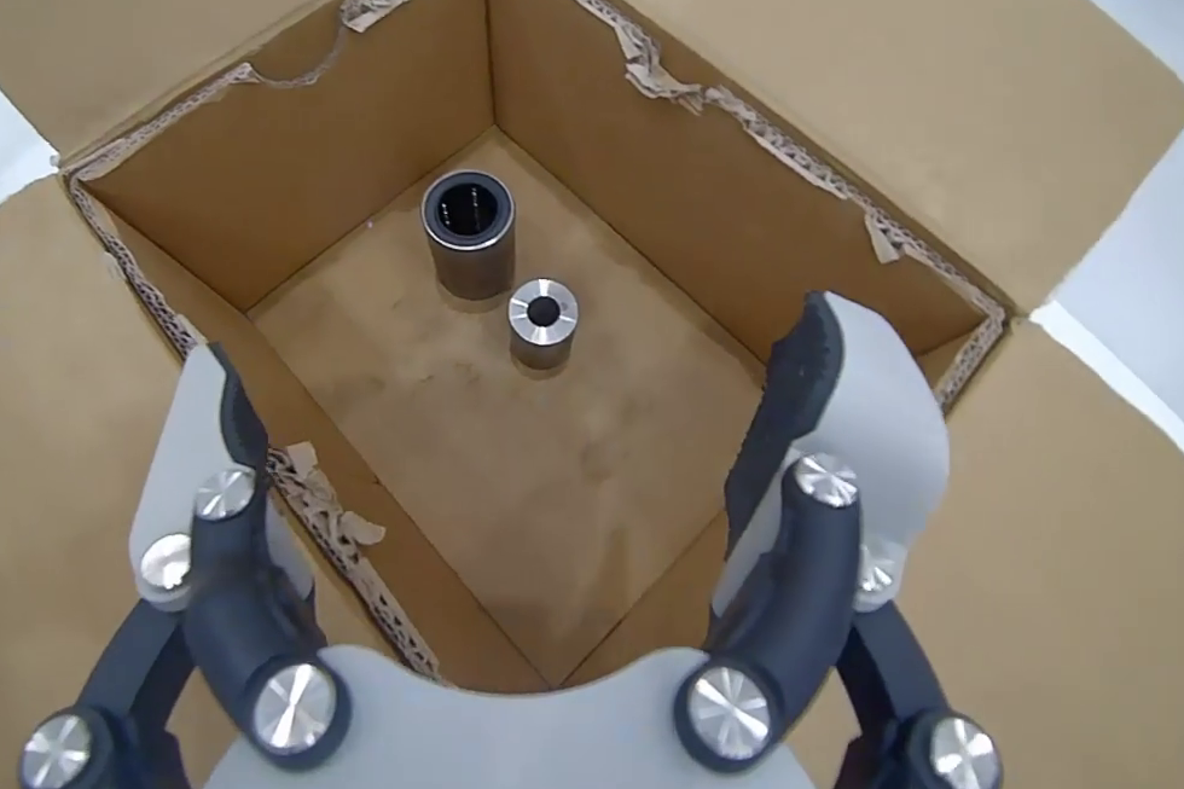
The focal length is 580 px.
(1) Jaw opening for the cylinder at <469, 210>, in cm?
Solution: 4.6 centimetres
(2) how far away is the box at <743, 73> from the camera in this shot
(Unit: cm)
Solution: 23.3 centimetres
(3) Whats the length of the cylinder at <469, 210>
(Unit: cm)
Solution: 7.8 centimetres
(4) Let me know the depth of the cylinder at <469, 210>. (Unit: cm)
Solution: 33.4 centimetres
